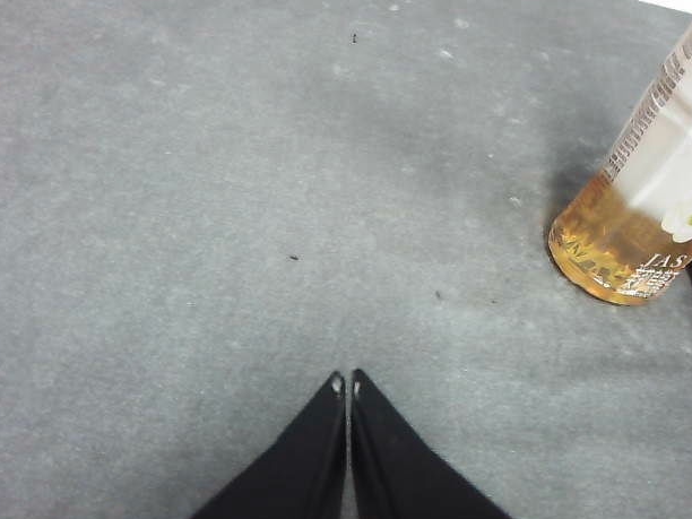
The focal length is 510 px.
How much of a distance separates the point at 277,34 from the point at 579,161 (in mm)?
240

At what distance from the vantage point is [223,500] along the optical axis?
72 mm

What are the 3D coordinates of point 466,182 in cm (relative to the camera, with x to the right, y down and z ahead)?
(7.3, -4.7, 31.3)

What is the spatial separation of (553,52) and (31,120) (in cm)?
41.8

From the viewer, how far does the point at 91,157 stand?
26.7cm

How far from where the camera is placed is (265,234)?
0.833 feet

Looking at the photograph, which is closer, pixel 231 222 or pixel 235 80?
pixel 231 222

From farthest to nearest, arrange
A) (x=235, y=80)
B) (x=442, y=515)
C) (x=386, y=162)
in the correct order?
(x=235, y=80) > (x=386, y=162) > (x=442, y=515)

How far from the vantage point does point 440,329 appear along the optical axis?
0.23 m

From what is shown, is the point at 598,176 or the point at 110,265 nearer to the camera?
the point at 110,265

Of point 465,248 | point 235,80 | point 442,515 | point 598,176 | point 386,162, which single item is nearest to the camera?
point 442,515

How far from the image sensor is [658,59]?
50.1 cm

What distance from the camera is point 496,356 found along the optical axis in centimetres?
23.0

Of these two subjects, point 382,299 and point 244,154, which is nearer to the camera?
point 382,299

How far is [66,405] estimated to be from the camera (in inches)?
7.19

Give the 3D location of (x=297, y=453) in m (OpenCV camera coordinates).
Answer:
(-0.008, 0.032, 0.084)

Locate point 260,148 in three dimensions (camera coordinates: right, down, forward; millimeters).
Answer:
(-49, -64, 298)

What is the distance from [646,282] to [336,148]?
0.18 meters

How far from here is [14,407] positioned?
7.04 inches

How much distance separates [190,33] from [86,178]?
167mm

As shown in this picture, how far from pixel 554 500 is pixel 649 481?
4.5 centimetres

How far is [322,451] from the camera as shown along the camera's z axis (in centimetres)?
8.4

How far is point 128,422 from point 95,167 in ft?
0.46
